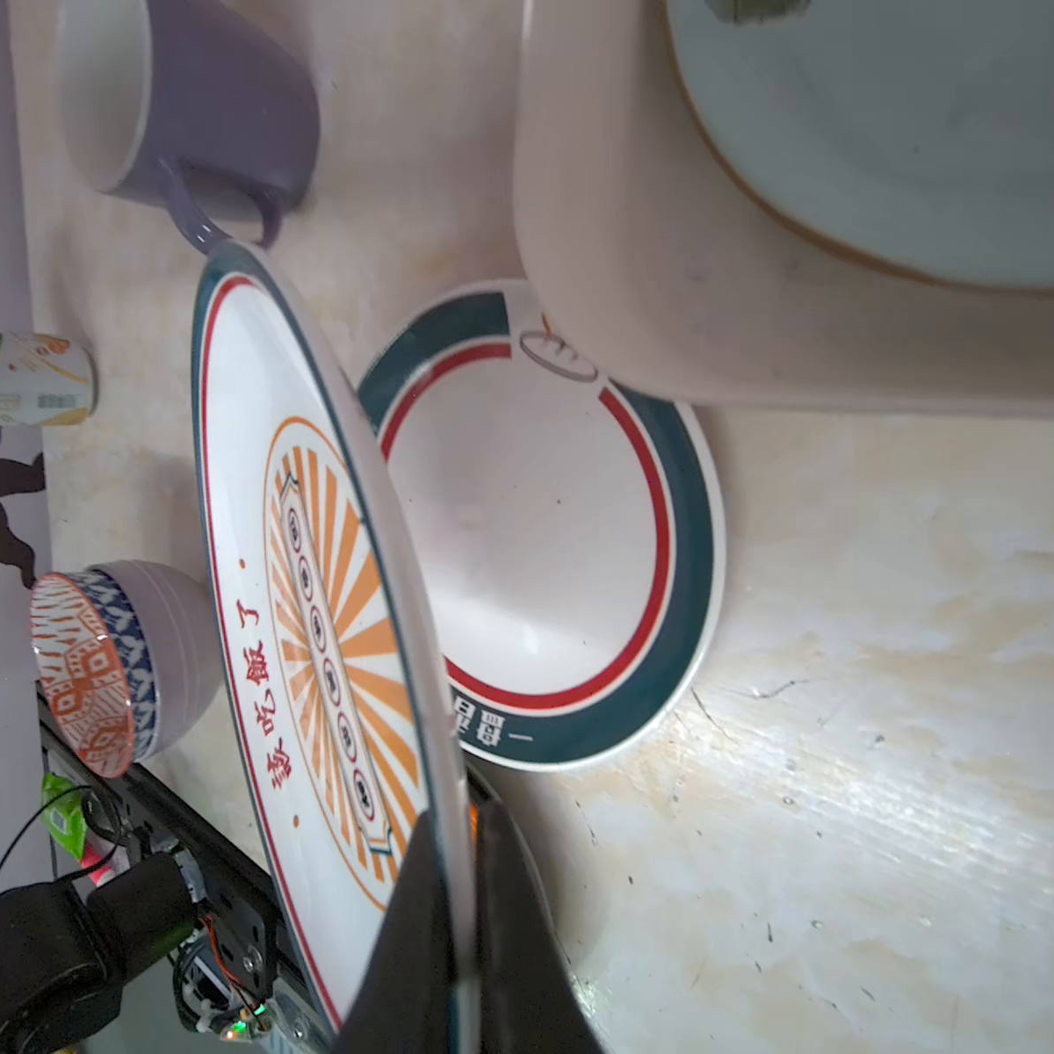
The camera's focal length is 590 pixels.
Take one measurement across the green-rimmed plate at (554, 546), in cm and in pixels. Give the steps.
Physical size ≈ 16.8 cm
Opposite edges: (492, 282), (630, 743)
Apparent size = √((630 − 492)² + (743 − 282)²) = 481 px
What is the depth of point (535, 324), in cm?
22.3
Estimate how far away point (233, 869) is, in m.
0.421
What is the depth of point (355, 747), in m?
0.150
